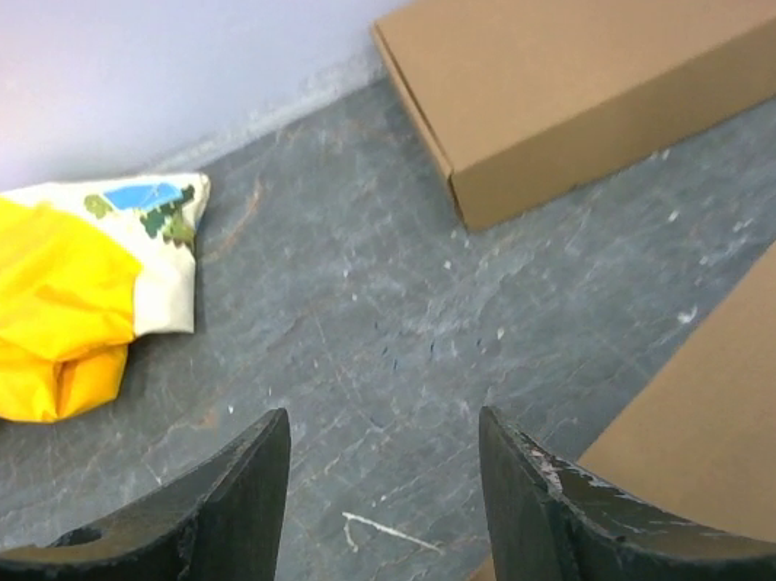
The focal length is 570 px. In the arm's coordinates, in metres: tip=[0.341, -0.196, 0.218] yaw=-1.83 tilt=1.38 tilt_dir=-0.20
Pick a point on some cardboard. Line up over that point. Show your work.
Cardboard: pixel (530, 98)
Spot straight below the gripper: (490, 544)
Offset right in the image ≈ 0.064 m
Offset up in the image ≈ 0.262 m
Image right, in the arm's axes = (cos(yaw), sin(yaw)) = (cos(-1.83), sin(-1.83)) = (-0.256, -0.967)
Image up, in the arm's axes = (-sin(yaw), cos(yaw)) = (0.967, -0.256)
Move = offset right * image right + offset up * image up = 0.064 * (-0.256, -0.967) + 0.262 * (0.967, -0.256) = (0.237, -0.129) m
New position = tip + move = (0.341, -0.196) + (0.237, -0.129) = (0.578, -0.325) m
Length of the move = sqrt(0.237^2 + (-0.129)^2) = 0.270 m
Already lined up (within 0.02 m)? 0.270 >= 0.02, so no
